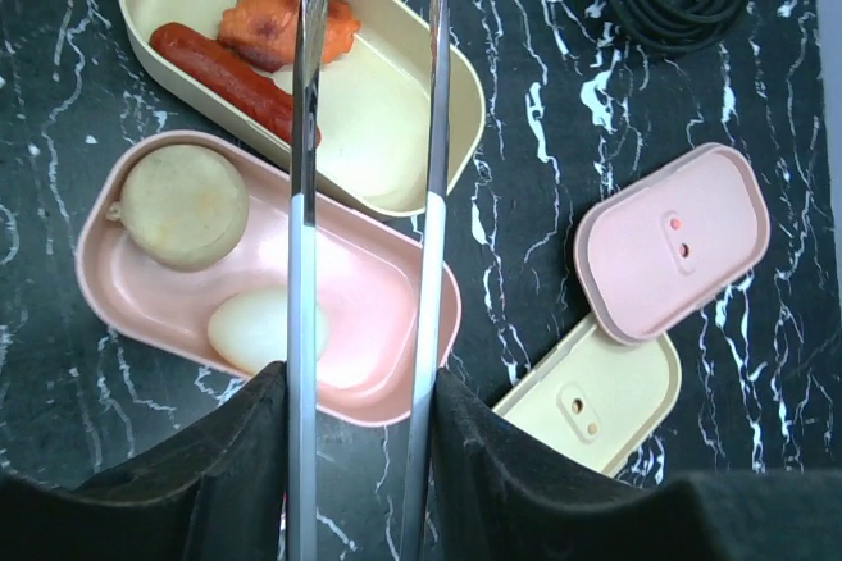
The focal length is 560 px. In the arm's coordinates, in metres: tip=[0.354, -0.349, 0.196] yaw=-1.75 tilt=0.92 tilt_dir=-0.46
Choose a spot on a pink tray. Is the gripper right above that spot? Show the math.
Pink tray: at (153, 301)
Spot straight below the gripper: (272, 347)
Gap right in the picture ≈ -0.055 m
Gap up in the picture ≈ 0.023 m
Picture right, in the arm's axes = (cos(yaw), sin(yaw)) = (cos(-1.75), sin(-1.75)) = (-0.178, -0.984)
Picture up, in the arm's axes = (-sin(yaw), cos(yaw)) = (0.984, -0.178)
Move = gap right · picture right + gap up · picture up = -0.055 · (-0.178, -0.984) + 0.023 · (0.984, -0.178) = (0.032, 0.050) m
New position = tip + move = (0.354, -0.349) + (0.032, 0.050) = (0.386, -0.299) m
Distance to move = √(0.032² + 0.050²) = 0.059 m
Lined up (within 0.02 m)? 0.059 ≥ 0.02, so no
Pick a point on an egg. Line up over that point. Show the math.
Egg: at (247, 323)
Spot straight below the gripper: (272, 347)
Gap right in the picture ≈ -0.011 m
Gap up in the picture ≈ 0.012 m
Picture right, in the arm's axes = (cos(yaw), sin(yaw)) = (cos(-1.75), sin(-1.75)) = (-0.178, -0.984)
Picture up, in the arm's axes = (-sin(yaw), cos(yaw)) = (0.984, -0.178)
Move = gap right · picture right + gap up · picture up = -0.011 · (-0.178, -0.984) + 0.012 · (0.984, -0.178) = (0.014, 0.009) m
New position = tip + move = (0.354, -0.349) + (0.014, 0.009) = (0.368, -0.340) m
Distance to move = √(0.014² + 0.009²) = 0.017 m
Already lined up (within 0.02 m)? 0.017 < 0.02, so yes
